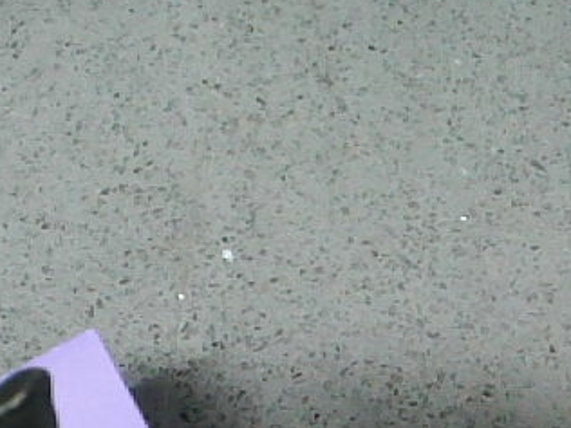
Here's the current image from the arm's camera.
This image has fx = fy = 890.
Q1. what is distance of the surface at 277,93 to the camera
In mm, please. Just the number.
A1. 333

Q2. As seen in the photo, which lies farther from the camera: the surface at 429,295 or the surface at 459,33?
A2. surface at 459,33

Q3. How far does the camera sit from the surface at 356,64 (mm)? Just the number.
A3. 339

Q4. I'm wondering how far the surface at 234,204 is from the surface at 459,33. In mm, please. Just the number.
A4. 115

